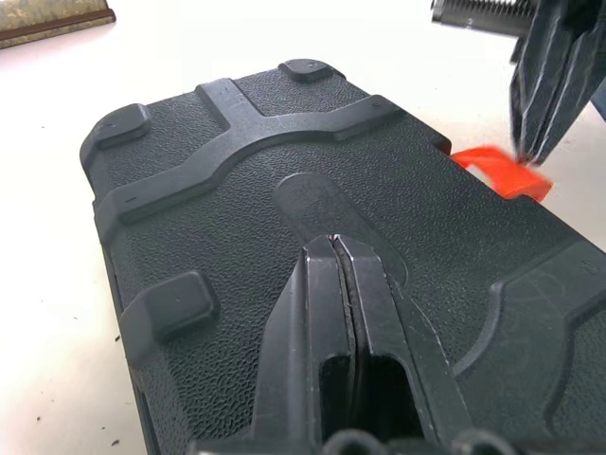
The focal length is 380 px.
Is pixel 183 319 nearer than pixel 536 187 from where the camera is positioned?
Yes

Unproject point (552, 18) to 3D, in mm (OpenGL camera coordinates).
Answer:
(95, 80, -140)

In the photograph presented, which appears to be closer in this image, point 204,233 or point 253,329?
point 253,329

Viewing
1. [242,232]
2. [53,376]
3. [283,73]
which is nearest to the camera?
[242,232]

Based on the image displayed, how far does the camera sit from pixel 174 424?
9.0 centimetres

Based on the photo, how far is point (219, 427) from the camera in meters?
0.09

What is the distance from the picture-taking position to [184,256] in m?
0.12

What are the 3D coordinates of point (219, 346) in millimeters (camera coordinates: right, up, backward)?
(-22, -31, -99)

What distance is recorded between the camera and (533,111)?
141mm

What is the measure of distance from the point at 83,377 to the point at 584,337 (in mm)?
175

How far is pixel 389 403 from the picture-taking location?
0.191 feet

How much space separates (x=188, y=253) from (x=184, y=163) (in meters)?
0.04

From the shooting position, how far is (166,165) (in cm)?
14.8

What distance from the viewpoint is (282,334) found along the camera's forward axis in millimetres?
65

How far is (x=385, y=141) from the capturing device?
15.3cm

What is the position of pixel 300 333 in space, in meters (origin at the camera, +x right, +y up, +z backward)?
(0.000, -0.017, -0.063)

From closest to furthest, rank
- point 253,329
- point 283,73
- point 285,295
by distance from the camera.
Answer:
1. point 285,295
2. point 253,329
3. point 283,73

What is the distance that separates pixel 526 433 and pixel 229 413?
0.07 meters

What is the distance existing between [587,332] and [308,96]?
0.468 ft

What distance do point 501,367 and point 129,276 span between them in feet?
0.36

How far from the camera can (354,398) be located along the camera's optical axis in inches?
2.37

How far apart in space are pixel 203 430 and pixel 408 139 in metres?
0.13

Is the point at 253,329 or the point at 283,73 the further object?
the point at 283,73
